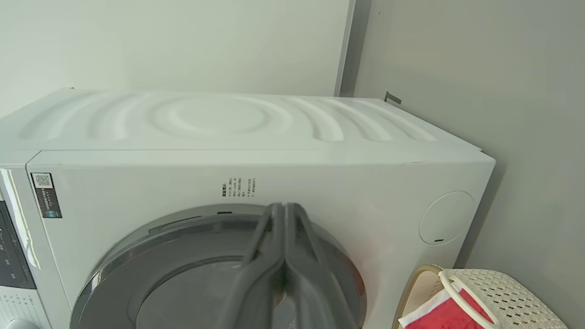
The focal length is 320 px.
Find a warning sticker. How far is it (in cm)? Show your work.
Location: (44, 184)
Endpoints: (40, 172), (52, 217)
Span in pixels = √((52 - 40)² + (217 - 172)²) = 47 px
Real span ≈ 6.0 cm
Distance from the camera = focal length · real span / span in pixels = 320 · 6.0 / 47 = 40.9 cm
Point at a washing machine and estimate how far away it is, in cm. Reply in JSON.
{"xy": [107, 191], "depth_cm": 40.9}
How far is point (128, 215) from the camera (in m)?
0.43
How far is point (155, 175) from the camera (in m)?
0.41
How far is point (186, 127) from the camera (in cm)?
53.3
